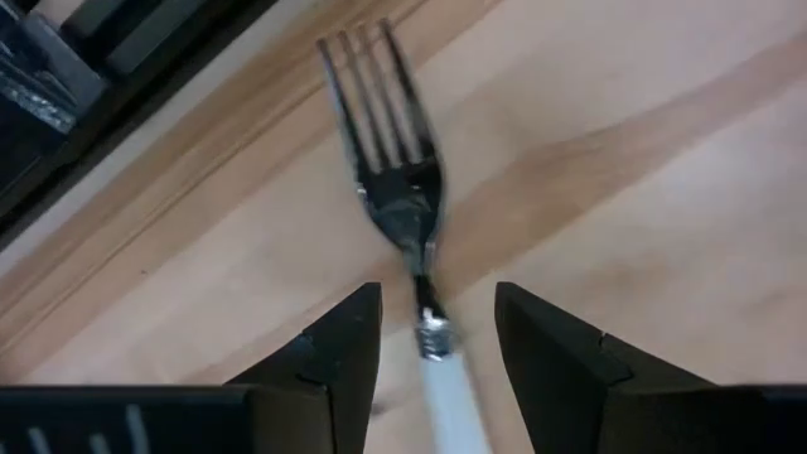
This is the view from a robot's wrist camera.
- my fingertips and the white handle: how far apart?
[A] 2.0 centimetres
[B] 3.1 centimetres
- [B] 3.1 centimetres
